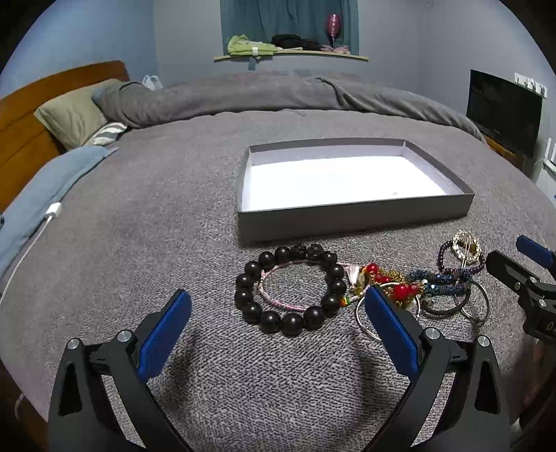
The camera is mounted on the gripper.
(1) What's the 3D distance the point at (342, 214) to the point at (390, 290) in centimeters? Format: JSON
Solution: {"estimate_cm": 8.0}
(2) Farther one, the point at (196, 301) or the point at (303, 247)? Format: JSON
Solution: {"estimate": "point at (303, 247)"}
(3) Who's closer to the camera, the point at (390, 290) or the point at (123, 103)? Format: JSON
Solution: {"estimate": "point at (390, 290)"}
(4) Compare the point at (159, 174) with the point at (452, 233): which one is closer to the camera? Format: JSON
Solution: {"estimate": "point at (452, 233)"}
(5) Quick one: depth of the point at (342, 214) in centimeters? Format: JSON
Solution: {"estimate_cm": 18.7}
